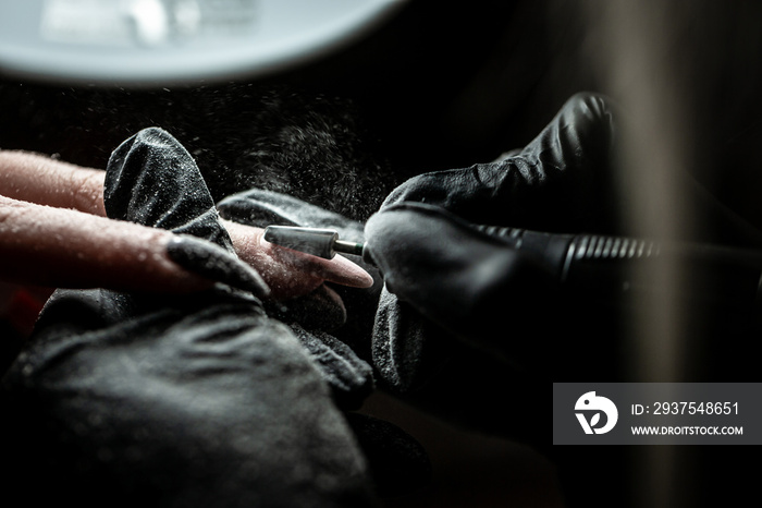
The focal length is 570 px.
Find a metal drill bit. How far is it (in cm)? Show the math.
Location: (311, 241)
Opposite edges: (265, 232), (361, 250)
Apparent span = √((361 − 265)² + (250 − 232)²) = 98 px
True span ≈ 1.9 cm
Distance from the camera = focal length × true span / apparent span = 570 × 1.9 / 98 = 11.1 cm
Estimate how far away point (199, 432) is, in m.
0.08
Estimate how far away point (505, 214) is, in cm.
11.5
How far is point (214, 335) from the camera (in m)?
0.09
